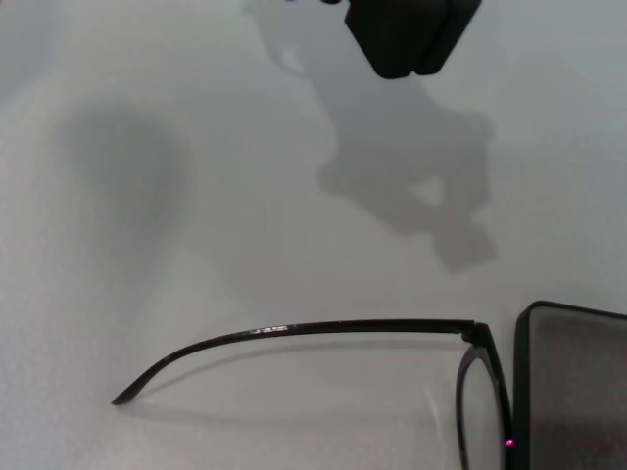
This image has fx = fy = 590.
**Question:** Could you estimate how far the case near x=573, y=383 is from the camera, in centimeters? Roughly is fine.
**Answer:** 26 centimetres

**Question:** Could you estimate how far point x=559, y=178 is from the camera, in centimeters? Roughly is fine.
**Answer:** 31 centimetres

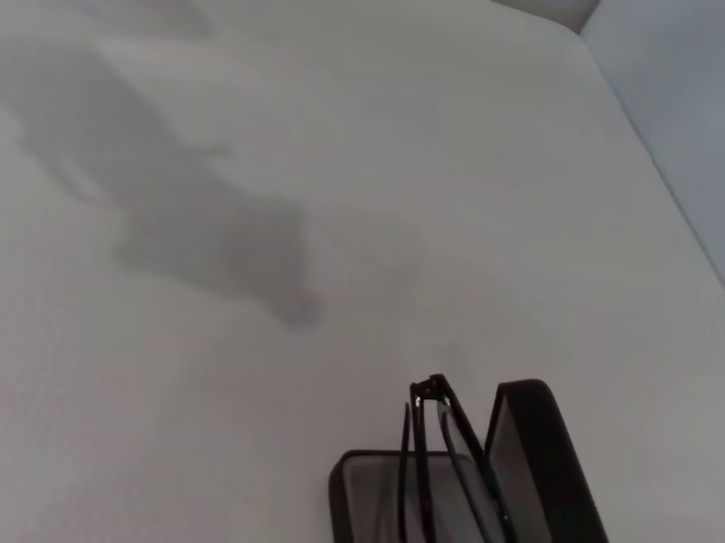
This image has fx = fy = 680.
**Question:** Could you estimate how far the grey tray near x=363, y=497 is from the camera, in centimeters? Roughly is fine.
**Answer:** 27 centimetres

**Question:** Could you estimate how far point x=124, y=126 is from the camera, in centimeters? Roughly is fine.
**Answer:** 36 centimetres

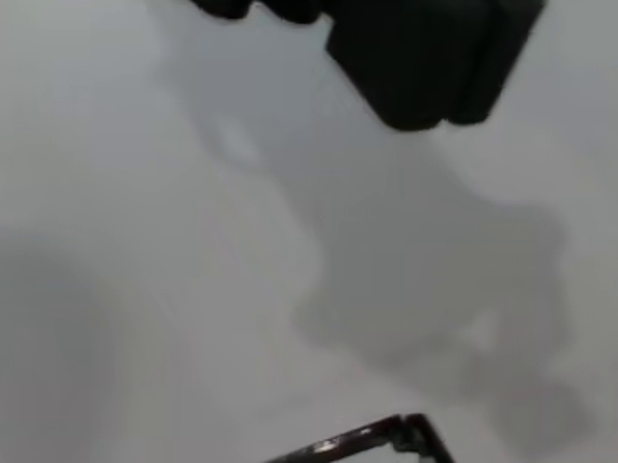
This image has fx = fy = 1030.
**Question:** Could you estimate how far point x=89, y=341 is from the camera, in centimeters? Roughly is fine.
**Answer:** 30 centimetres

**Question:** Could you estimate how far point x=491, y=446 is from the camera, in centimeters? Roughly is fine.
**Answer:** 30 centimetres

